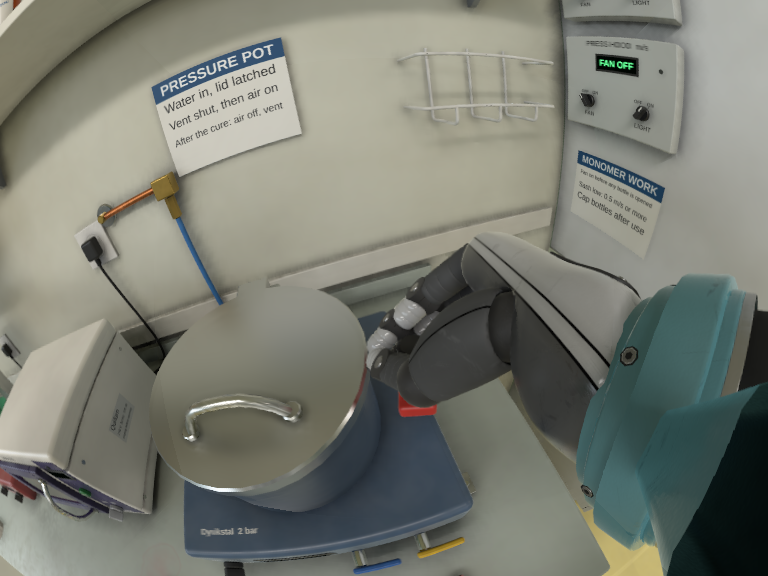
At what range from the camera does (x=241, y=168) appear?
1.304 ft

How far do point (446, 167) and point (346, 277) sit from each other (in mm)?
279

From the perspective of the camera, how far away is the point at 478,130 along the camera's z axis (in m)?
0.465

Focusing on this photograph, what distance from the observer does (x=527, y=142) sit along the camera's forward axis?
501mm

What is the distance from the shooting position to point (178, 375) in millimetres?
225

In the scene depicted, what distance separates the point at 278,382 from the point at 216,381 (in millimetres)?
63

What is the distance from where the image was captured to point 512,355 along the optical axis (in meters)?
0.072

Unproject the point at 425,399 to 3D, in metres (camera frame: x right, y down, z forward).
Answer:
(0.016, 0.042, 0.105)

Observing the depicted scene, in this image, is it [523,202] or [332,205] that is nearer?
[332,205]

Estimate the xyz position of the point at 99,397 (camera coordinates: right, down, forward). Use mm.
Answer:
(-411, 158, 259)

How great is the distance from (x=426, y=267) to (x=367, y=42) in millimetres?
432

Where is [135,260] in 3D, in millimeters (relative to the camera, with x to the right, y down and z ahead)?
(-468, -52, 411)

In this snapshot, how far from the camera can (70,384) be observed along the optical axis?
214mm

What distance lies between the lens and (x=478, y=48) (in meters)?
0.369

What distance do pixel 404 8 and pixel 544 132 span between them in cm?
37.5

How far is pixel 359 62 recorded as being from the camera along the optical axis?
1.152 feet

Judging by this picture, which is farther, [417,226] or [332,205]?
[417,226]

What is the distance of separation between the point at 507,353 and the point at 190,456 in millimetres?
225

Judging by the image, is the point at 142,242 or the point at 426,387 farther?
the point at 142,242

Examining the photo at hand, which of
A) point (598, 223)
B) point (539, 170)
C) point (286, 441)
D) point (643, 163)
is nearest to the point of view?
point (286, 441)

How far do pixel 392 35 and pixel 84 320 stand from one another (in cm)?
85.3

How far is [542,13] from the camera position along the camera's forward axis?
13.01 inches

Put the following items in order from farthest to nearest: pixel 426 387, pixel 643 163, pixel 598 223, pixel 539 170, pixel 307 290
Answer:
pixel 539 170, pixel 598 223, pixel 643 163, pixel 307 290, pixel 426 387
